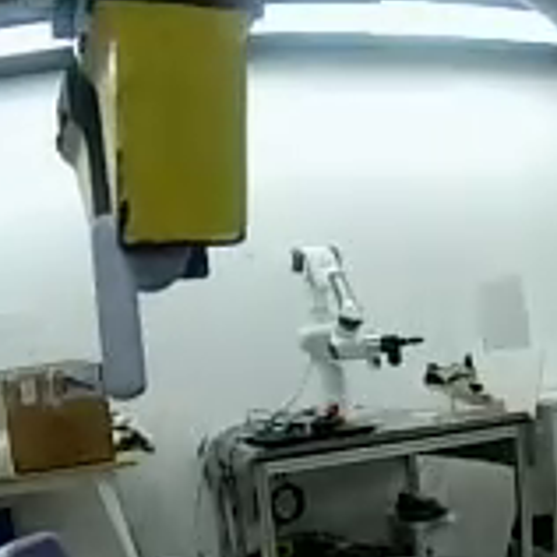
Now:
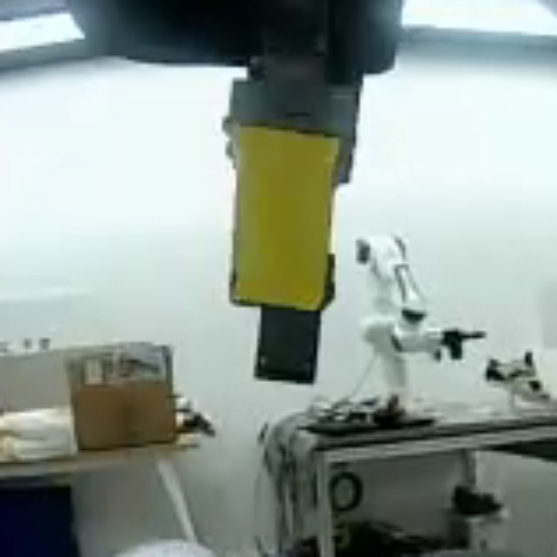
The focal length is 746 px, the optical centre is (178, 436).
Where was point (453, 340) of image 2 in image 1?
[391, 346]
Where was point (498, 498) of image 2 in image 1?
[443, 503]
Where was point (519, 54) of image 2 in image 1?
[459, 59]
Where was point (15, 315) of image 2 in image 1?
out of view
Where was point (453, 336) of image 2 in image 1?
[390, 342]
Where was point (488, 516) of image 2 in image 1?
[433, 521]
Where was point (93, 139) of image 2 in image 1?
[23, 157]
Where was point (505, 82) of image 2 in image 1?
[437, 88]
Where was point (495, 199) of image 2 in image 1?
[429, 204]
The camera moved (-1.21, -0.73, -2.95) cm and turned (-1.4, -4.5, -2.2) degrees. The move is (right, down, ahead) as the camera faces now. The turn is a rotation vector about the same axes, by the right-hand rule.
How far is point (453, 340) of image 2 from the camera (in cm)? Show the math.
In image 1: (391, 346)
Lens distortion: too large to triangulate
Estimated depth ≈ 251.5 cm
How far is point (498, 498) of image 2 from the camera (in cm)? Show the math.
In image 1: (443, 503)
Lens distortion: too large to triangulate
Estimated depth ≈ 283.5 cm
